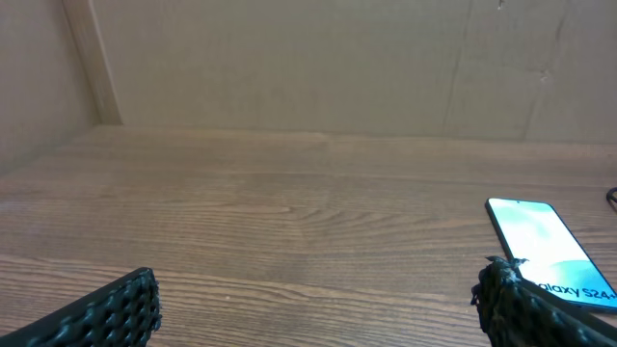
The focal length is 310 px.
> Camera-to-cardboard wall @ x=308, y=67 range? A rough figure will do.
Its depth is about 56 centimeters.
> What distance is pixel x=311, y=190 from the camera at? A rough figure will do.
43 centimeters, roughly.
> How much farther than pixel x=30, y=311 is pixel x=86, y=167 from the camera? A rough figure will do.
23 centimeters behind.
